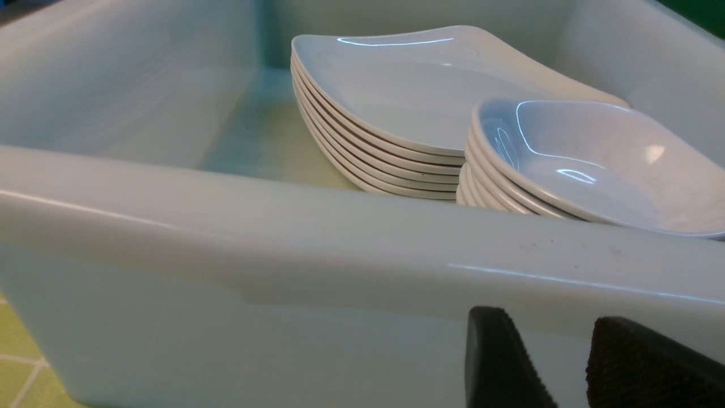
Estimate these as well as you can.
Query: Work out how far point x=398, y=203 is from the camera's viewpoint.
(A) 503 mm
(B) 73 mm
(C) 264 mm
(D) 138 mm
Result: (D)
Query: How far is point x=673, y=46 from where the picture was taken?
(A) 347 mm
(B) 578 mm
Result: (A)
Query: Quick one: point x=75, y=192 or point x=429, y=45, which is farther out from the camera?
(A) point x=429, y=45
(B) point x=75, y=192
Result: (A)
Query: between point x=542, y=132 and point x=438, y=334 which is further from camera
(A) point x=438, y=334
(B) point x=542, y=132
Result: (B)
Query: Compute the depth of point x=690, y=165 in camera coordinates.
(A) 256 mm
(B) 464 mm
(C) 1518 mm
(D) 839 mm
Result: (A)
